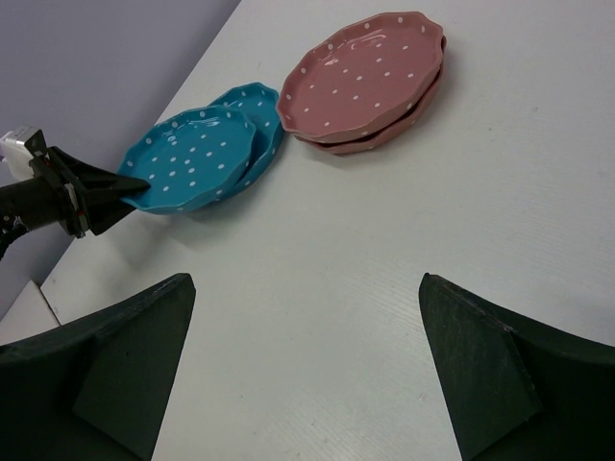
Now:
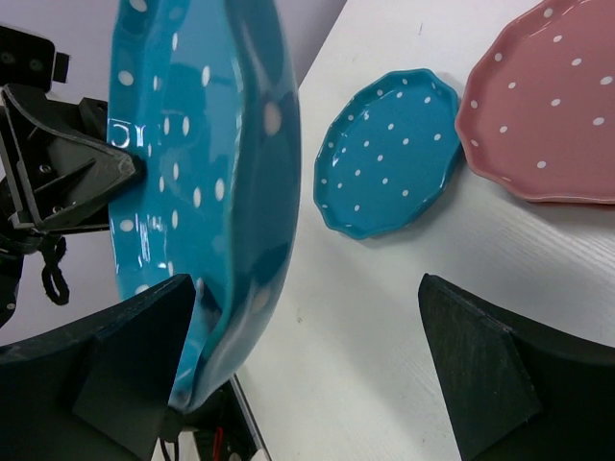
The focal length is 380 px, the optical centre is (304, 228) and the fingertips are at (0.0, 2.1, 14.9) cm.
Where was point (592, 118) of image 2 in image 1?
[353, 96]
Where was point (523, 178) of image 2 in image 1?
[317, 131]
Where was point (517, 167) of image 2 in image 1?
[314, 127]
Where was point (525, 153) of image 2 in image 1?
[318, 119]
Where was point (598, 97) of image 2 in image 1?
[356, 86]
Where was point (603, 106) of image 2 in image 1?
[359, 90]
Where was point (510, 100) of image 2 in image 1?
[311, 94]
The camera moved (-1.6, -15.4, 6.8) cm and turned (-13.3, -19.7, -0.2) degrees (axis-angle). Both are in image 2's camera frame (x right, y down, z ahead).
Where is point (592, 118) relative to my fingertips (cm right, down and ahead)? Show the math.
Same point in image 1: (353, 96)
Lens distortion: small
With the camera's turn undone = (353, 96) rotated by (13.3, 19.7, 0.2) degrees = (516, -39)
Shift in y = -39 - 118 = -157 px
Pixels from centre = -39 - 228 = -267 px
Depth = (focal length * move down - pixels from centre * move ahead) / shift = (380 * (-15.4) - (-267) * 6.8) / (-157) = (-5852 - (-1815.6)) / (-157) = -4036.4 / (-157) = 25.7 cm
Right of the camera: about 19.8 cm
Down from the camera: about -7.6 cm
From the fingertips = (right, down, depth) - fingertips = (19.8, -7.6, 25.7) - (0.0, 2.1, 14.9) = (19.8, -9.7, 10.8) cm
Would closing now pinch that exact spot? no
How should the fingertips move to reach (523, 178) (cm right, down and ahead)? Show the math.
Same point in image 1: (317, 131)
Lens distortion: small
With the camera's turn undone = (317, 131) rotated by (13.3, 19.7, 0.2) degrees = (465, 16)
Shift in y = 16 - 178 = -162 px
Pixels from centre = 16 - 228 = -212 px
Depth = (focal length * move down - pixels from centre * move ahead) / shift = (380 * (-15.4) - (-212) * 6.8) / (-162) = (-5852 - (-1441.6)) / (-162) = -4410.4 / (-162) = 27.2 cm
Right of the camera: about 15.9 cm
Down from the camera: about -3.7 cm
From the fingertips = (right, down, depth) - fingertips = (15.9, -3.7, 27.2) - (0.0, 2.1, 14.9) = (15.9, -5.8, 12.3) cm
Would closing now pinch that exact spot? no
